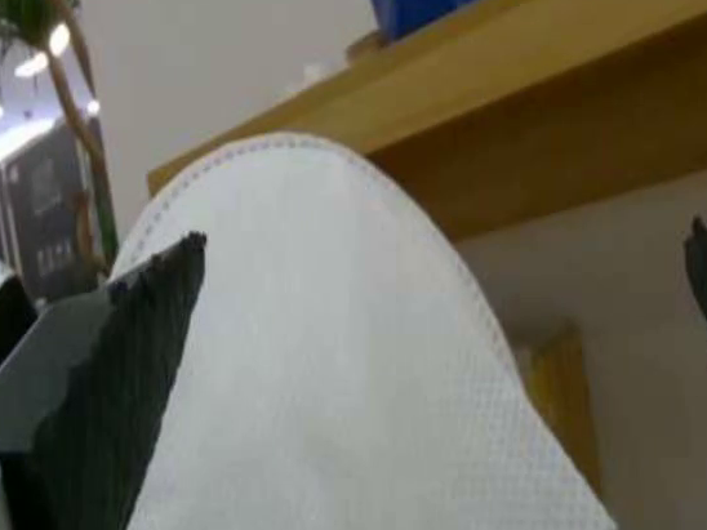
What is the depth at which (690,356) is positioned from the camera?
3.716 ft

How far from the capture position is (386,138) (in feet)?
3.114

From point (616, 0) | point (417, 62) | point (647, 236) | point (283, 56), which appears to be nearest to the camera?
point (616, 0)

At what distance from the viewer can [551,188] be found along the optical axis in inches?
45.50

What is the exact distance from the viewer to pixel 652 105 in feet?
3.219

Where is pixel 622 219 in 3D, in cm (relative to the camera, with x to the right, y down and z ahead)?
(52.5, -6.6, 118.4)

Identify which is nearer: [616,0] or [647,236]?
[616,0]

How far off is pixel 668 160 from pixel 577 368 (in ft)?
1.139

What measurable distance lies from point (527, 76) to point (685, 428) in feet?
2.242

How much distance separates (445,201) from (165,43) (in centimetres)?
124.5

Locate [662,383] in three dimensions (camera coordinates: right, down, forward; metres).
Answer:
(0.598, 0.172, 1.169)

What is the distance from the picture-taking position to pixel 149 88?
2.191 metres

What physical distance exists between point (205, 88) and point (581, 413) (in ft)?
4.470

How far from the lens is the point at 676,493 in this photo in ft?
3.845

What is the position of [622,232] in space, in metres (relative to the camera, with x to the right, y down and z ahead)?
(0.526, -0.047, 1.187)

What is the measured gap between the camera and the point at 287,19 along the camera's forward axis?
68.57 inches

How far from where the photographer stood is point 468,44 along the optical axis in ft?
2.736

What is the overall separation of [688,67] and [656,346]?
0.449 metres

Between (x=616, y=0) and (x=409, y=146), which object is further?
(x=409, y=146)

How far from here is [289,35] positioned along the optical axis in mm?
1738

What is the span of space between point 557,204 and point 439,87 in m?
0.416

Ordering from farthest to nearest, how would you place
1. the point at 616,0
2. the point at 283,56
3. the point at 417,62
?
the point at 283,56, the point at 417,62, the point at 616,0

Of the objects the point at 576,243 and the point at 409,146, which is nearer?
the point at 409,146
